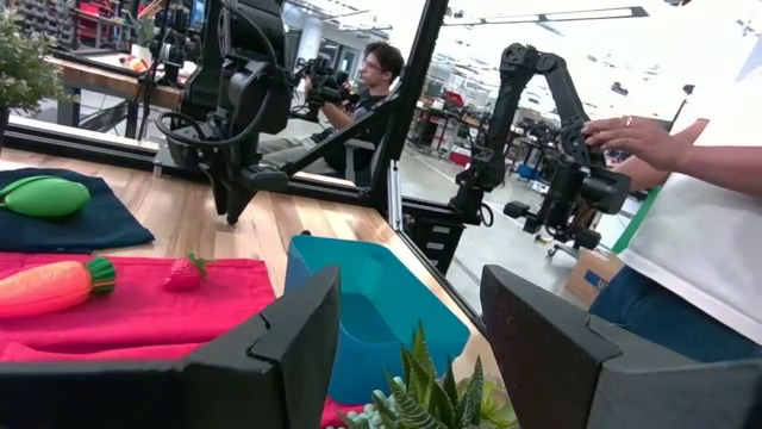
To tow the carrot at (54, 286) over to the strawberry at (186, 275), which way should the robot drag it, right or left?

Right.

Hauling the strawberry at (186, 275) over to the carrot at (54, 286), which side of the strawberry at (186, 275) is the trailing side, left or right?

Right.

